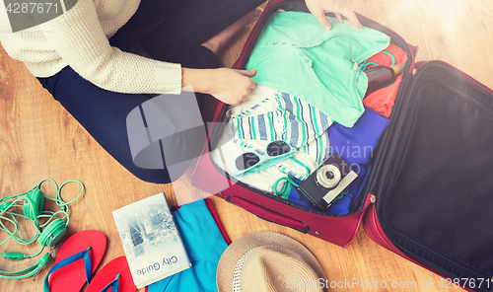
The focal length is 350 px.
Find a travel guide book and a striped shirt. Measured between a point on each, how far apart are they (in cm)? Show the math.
Travel guide book: pixel (151, 240), depth ≈ 84.7 cm
Striped shirt: pixel (284, 128), depth ≈ 77.2 cm
Offset across the image ≈ 41.7 cm
Depth offset = 84.7 - 77.2 = 7.5 cm
Straight-line distance = sqrt(offset across the image^2 + depth offset^2) = sqrt(41.7^2 + 7.5^2) = 42.4 cm
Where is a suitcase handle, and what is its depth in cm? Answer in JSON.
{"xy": [268, 214], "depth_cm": 78.6}
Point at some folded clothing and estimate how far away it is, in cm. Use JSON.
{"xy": [316, 62], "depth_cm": 80.5}
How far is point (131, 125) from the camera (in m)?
0.728
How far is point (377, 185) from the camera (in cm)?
75.0
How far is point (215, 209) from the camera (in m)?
0.922
